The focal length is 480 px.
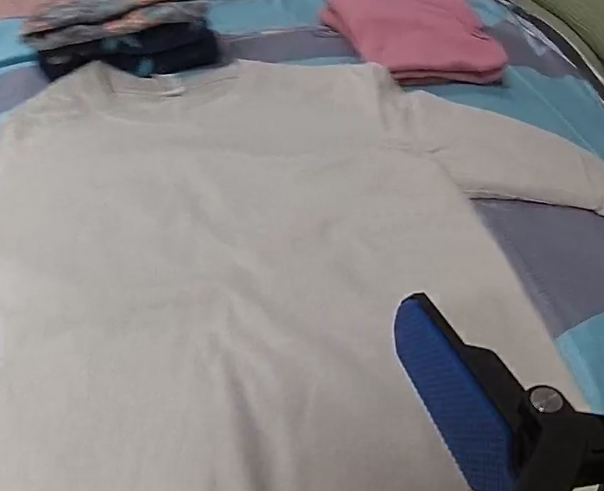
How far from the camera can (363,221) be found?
1.230 feet

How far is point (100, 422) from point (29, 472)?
0.181ft

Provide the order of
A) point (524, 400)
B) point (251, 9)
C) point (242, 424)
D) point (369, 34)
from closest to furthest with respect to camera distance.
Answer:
point (524, 400) < point (242, 424) < point (369, 34) < point (251, 9)

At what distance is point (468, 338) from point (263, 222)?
17.6 centimetres

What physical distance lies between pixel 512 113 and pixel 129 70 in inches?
17.85

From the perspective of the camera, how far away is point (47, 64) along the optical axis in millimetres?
449

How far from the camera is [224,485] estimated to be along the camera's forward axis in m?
0.236

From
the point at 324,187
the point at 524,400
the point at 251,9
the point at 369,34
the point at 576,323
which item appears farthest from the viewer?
the point at 251,9

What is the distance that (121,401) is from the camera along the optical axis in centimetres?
26.3

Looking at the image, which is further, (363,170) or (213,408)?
(363,170)

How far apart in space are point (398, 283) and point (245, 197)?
0.459 ft

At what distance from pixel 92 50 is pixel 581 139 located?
60.5cm

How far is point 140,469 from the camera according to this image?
237 mm

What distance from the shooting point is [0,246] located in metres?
0.329

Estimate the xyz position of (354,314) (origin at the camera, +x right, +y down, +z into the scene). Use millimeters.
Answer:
(36, 47, 321)

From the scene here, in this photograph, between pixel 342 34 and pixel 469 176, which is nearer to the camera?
pixel 469 176

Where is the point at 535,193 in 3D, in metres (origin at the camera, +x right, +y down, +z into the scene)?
(0.221, -0.039, 0.409)

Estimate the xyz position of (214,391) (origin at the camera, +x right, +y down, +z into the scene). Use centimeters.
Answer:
(-4.9, 8.8, 27.4)

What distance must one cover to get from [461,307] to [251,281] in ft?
0.498

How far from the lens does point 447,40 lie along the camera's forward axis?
54.0cm

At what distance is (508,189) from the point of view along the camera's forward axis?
16.16 inches

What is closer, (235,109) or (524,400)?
(524,400)

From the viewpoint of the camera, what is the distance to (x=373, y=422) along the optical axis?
27.2 centimetres
